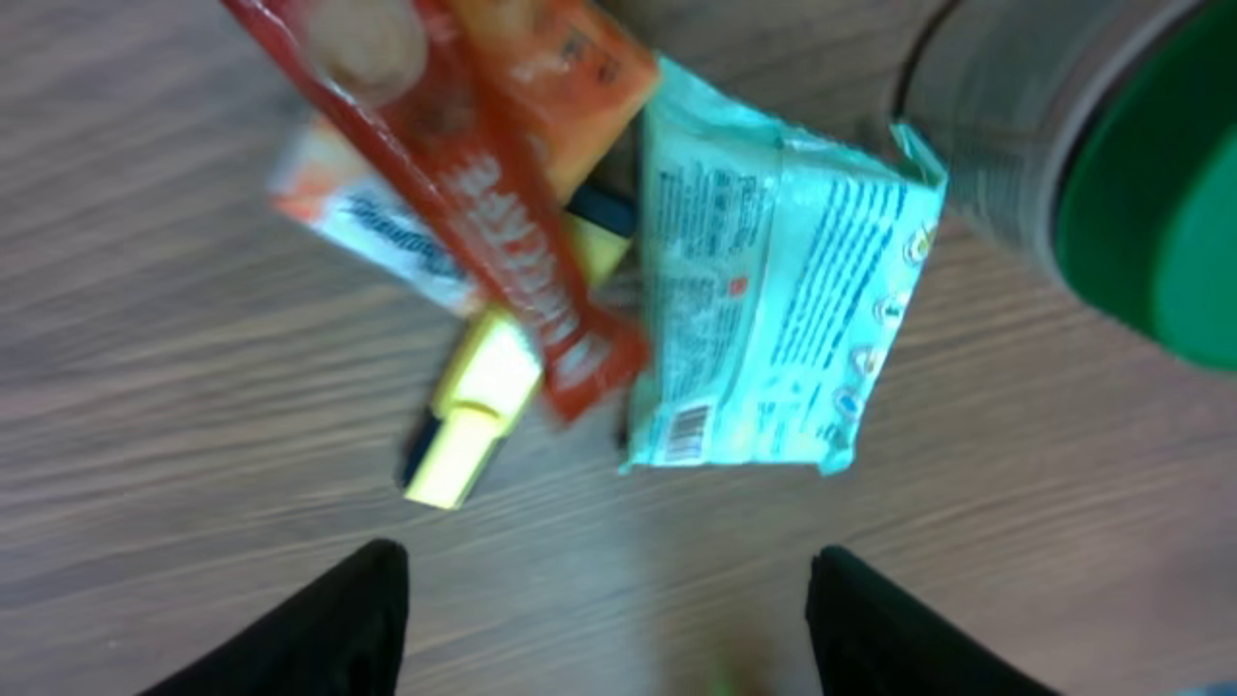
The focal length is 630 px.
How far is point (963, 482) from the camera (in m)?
0.255
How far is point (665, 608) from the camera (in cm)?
27.7
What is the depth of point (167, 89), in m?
0.140
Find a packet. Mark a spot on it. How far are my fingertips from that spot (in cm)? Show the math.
Where the fingertips would meet: at (611, 575), depth ≈ 9.5 cm
Packet: at (787, 229), depth ≈ 14.8 cm
Forward = object depth - fingertip depth = 14.8 - 9.5 = 5.3 cm
Right of the fingertips ≈ 4.1 cm
Down from the fingertips ≈ -6.2 cm
Distance = sqrt(forward^2 + right^2 + down^2) = sqrt(5.3^2 + 4.1^2 + (-6.2)^2) = 9.1 cm
